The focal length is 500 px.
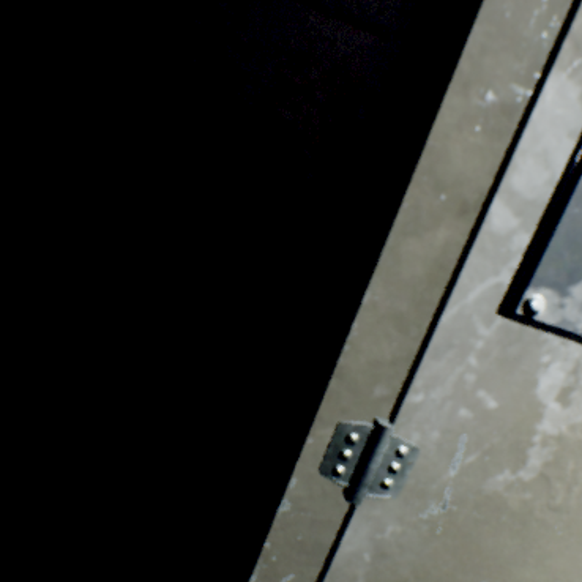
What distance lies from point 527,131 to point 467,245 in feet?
0.37

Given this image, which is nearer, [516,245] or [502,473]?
[516,245]

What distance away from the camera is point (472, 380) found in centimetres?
53

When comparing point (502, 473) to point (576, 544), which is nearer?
point (502, 473)

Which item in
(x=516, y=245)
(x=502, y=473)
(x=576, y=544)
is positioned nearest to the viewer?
(x=516, y=245)

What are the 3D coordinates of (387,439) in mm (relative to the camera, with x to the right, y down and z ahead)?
(102, 158, 529)

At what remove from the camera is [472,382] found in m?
0.53

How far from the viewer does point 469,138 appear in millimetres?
479

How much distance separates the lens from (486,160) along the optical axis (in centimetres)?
49

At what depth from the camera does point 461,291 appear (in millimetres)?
503

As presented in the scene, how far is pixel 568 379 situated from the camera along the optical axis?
1.77ft

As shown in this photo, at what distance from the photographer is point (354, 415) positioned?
1.76ft

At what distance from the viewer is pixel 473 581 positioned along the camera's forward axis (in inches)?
23.5

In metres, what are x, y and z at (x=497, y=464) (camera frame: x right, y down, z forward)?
(0.23, 0.19, 0.56)

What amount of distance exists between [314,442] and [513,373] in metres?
0.22

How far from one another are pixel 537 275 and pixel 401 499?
280mm

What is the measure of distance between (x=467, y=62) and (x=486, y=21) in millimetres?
36

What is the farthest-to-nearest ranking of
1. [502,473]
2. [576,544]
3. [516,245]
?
[576,544], [502,473], [516,245]

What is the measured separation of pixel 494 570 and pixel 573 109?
0.51 metres

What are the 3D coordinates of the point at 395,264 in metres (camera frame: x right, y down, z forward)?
(0.10, -0.03, 0.50)

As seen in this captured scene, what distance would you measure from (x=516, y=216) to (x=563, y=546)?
1.33 ft

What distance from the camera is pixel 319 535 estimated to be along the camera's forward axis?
571 millimetres
